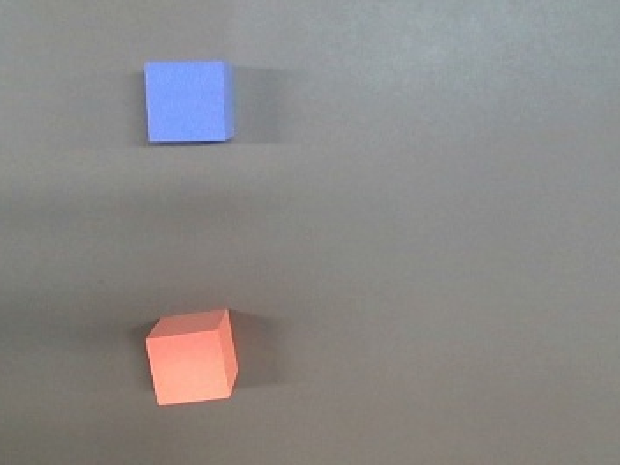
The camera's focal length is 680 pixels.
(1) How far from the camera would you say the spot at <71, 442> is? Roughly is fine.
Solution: around 25in
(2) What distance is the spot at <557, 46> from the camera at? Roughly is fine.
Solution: around 22in
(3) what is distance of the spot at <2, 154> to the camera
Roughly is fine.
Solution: around 23in
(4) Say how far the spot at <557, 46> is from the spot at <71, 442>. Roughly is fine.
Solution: around 22in
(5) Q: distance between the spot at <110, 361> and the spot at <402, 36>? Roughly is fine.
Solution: around 15in
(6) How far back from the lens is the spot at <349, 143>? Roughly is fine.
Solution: around 23in
